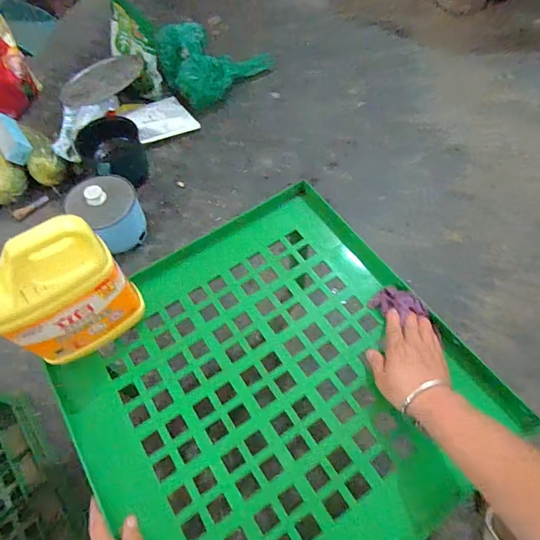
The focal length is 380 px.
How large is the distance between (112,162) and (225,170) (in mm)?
320

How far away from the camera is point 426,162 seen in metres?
1.07

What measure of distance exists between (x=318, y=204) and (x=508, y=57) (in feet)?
3.84

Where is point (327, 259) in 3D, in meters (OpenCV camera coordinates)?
(0.093, -0.016, 0.610)

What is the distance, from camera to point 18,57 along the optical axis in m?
1.20

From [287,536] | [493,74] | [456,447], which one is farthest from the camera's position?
[493,74]

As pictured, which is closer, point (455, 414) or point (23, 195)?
point (455, 414)

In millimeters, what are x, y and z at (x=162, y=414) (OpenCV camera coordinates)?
(-146, 194, 508)

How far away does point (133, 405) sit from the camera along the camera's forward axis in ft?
1.67

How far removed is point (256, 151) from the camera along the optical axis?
1175mm

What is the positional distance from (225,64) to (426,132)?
0.68m

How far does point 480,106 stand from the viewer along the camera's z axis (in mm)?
1387

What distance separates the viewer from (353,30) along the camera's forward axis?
1.37 m

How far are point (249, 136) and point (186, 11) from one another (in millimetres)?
745

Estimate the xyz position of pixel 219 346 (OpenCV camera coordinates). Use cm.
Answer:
(-7.5, 11.2, 55.6)

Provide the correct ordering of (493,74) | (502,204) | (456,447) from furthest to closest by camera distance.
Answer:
(493,74) → (502,204) → (456,447)

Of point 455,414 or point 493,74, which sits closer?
point 455,414

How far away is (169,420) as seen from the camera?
50.4cm

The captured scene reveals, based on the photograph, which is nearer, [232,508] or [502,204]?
[232,508]

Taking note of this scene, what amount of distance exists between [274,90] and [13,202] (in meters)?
0.87

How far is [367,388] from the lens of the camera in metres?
0.52

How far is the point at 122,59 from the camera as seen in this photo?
1224 millimetres

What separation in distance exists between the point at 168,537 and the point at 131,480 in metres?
0.08
